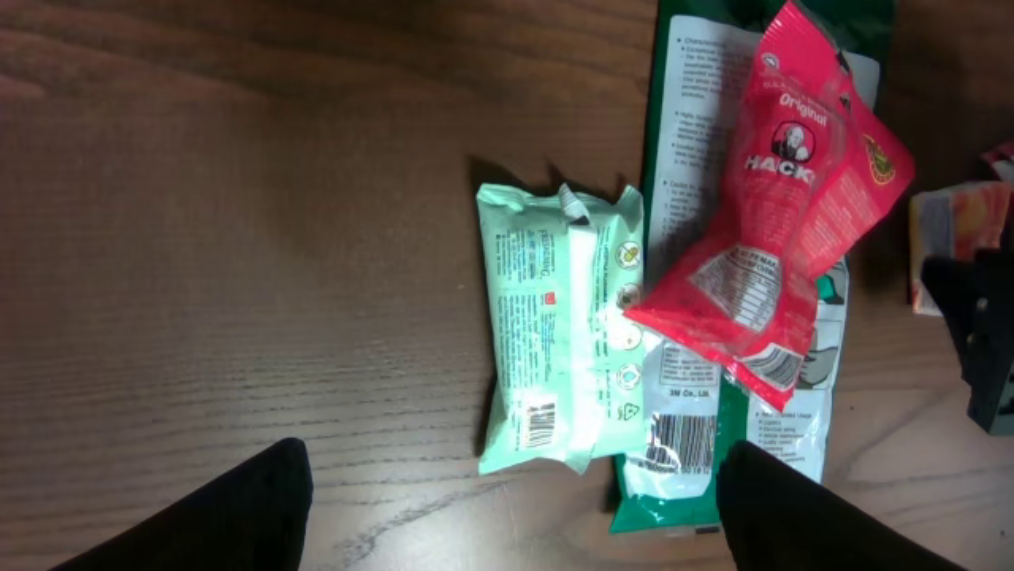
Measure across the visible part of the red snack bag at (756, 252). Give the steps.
Actual size ≈ 14.6 cm
Endpoints: (700, 353), (852, 81)
Size in pixels = √((852 − 700)² + (353 − 81)²) = 312 px
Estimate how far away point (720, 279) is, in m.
0.217
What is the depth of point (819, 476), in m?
0.294
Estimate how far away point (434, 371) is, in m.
0.239
